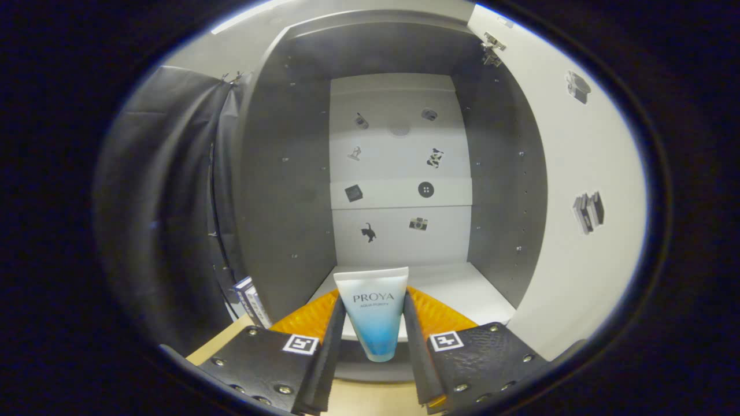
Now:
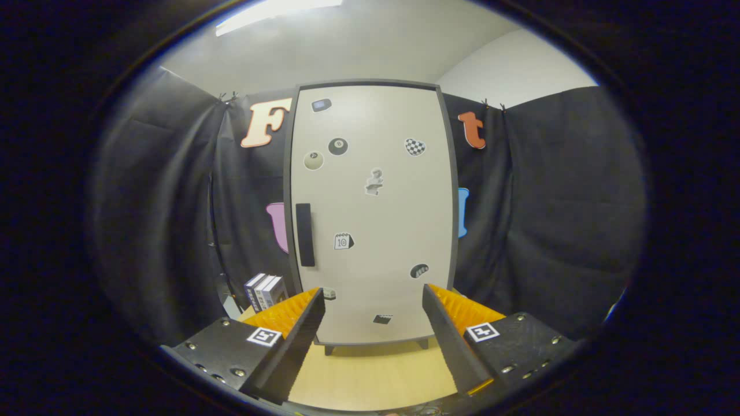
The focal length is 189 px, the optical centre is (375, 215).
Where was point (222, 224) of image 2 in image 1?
[223, 211]
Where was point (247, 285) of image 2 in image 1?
[237, 288]
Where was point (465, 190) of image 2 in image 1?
hidden
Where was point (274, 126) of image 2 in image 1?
hidden
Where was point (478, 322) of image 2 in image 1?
on the gripper
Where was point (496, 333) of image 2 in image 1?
on the gripper
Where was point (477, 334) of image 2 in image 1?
on the gripper
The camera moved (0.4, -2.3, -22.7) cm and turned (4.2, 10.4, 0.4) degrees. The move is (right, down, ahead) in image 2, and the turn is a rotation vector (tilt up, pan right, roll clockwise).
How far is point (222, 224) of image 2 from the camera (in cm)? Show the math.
Match in image 1: (223, 211)
Lens distortion: too large to triangulate
Depth ≈ 73.6 cm
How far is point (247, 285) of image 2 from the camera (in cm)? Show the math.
Match in image 1: (237, 288)
Lens distortion: too large to triangulate
Depth ≈ 53.4 cm
